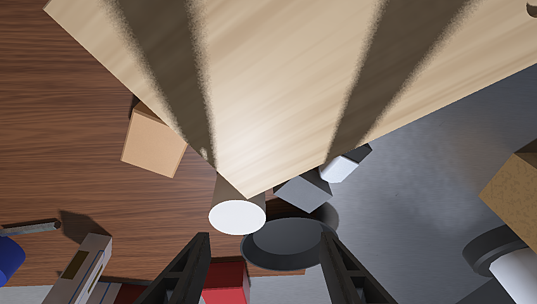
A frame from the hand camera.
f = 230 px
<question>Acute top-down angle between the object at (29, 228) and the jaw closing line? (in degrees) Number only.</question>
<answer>9</answer>
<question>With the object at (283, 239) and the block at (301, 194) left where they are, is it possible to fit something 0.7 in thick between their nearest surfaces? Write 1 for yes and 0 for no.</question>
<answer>0</answer>
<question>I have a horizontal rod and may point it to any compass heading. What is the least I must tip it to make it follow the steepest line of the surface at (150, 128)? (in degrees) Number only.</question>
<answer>0</answer>
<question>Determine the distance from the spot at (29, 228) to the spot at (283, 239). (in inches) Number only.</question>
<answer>9.5</answer>
